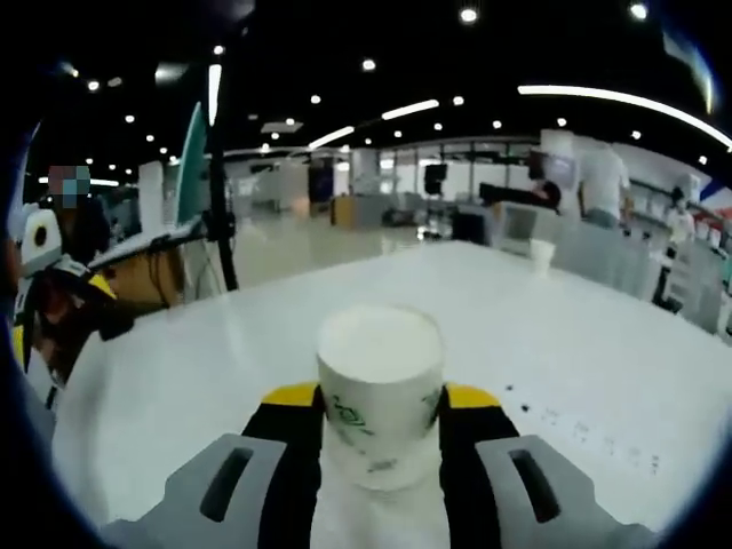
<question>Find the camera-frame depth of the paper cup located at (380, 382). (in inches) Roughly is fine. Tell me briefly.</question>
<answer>3 inches or so.</answer>
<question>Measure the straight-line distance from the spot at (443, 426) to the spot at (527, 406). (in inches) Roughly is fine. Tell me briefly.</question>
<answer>About 7 inches, straight-line.</answer>
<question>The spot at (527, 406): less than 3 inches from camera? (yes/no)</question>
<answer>No.</answer>
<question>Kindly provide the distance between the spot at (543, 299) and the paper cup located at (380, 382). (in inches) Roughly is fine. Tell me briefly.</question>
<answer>Somewhere around 19 inches.</answer>
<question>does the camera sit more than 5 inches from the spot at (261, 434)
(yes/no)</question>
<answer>No.</answer>
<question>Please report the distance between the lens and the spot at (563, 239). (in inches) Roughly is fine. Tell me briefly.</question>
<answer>Looks like 24 inches.</answer>
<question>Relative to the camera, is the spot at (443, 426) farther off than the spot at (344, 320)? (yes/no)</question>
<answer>No.</answer>
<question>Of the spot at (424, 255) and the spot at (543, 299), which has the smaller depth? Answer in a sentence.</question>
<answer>That would be the spot at (543, 299).</answer>
